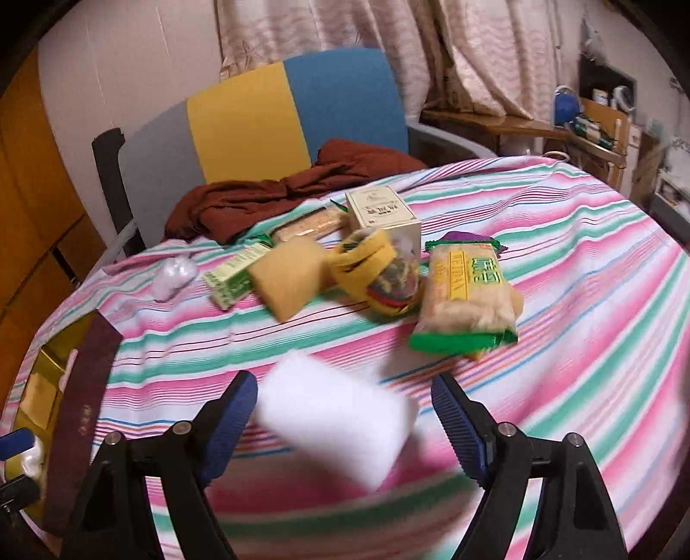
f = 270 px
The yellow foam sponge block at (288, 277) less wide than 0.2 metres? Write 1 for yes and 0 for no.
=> 1
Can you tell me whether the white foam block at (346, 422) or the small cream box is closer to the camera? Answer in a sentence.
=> The white foam block is nearer the lens.
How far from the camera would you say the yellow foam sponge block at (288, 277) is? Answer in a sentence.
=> I'd estimate 0.218 metres.
